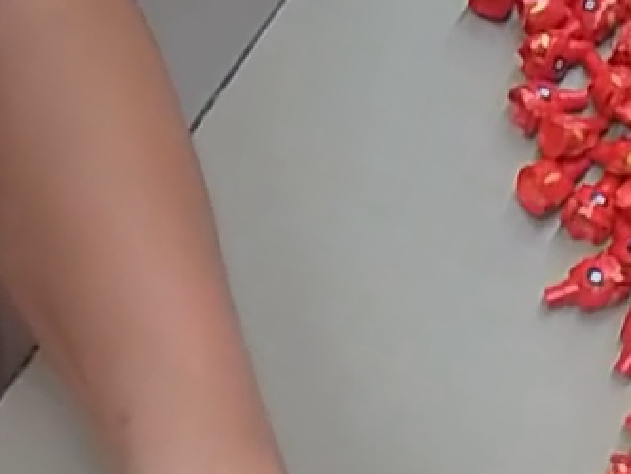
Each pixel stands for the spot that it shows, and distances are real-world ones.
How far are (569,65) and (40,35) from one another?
0.175 m

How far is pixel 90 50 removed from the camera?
13.53 inches

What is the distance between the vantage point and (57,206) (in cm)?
32.0

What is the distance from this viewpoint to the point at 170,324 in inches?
12.19

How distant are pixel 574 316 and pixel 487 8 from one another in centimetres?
11.7

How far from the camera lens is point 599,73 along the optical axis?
37.4cm

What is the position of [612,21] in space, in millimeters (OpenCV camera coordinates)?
(104, -76, 383)

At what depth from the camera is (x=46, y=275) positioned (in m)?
0.323

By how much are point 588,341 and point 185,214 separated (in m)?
0.134

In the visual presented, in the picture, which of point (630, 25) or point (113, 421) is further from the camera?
point (630, 25)

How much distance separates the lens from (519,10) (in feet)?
1.267

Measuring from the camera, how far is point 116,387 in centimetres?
30.0

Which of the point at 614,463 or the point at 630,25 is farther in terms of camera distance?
the point at 630,25

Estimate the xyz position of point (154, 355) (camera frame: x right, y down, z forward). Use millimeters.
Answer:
(-43, 32, 304)

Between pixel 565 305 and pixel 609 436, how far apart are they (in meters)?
0.045

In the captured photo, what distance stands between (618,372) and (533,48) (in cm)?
11.3

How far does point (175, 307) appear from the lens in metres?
0.312

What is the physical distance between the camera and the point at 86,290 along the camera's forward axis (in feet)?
1.027

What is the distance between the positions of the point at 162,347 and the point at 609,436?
13.9 cm

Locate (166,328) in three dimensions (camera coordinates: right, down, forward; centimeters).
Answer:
(-4.0, 2.5, 30.9)
